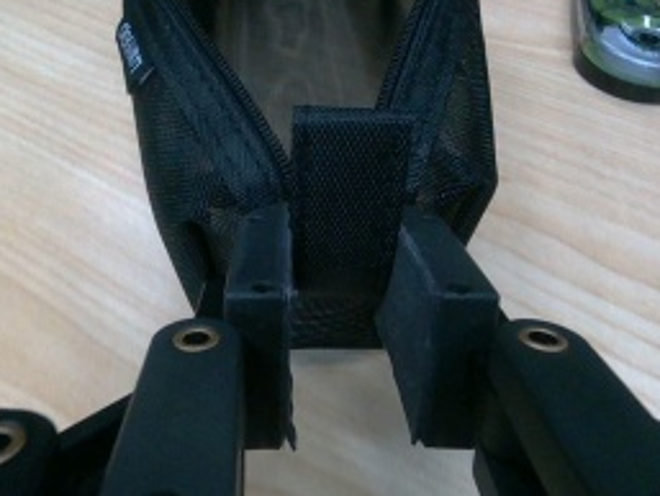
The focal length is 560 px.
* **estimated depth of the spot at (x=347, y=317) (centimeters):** 12.3
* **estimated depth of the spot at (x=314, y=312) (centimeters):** 12.0
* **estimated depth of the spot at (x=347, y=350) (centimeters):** 15.2
